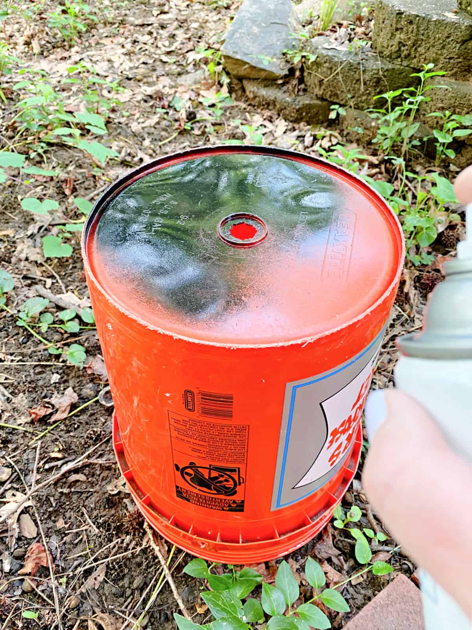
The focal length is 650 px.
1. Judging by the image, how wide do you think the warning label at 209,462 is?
Just about 71 mm.
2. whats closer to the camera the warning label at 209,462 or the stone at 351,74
The warning label is closer.
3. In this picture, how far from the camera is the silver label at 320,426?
Roughly 574 mm.
